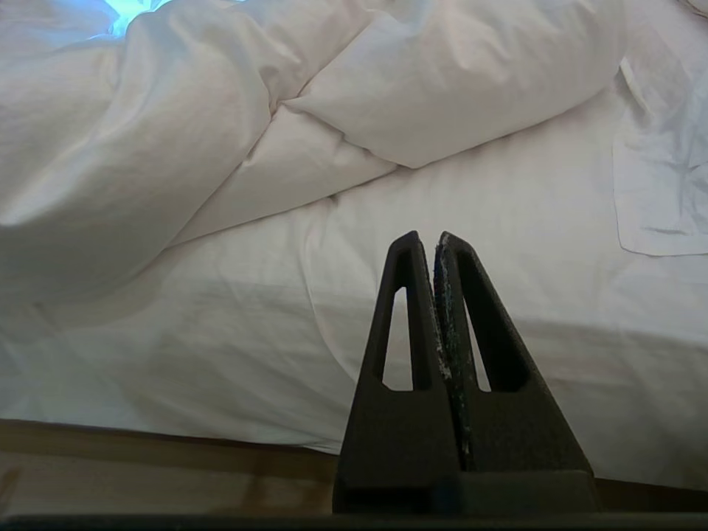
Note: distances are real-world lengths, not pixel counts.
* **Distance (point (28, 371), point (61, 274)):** 228 mm
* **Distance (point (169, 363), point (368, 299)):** 226 mm
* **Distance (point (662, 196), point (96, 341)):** 581 mm
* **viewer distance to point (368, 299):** 423 mm
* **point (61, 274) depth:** 411 mm
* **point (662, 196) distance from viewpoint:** 438 mm
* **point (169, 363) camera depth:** 504 mm
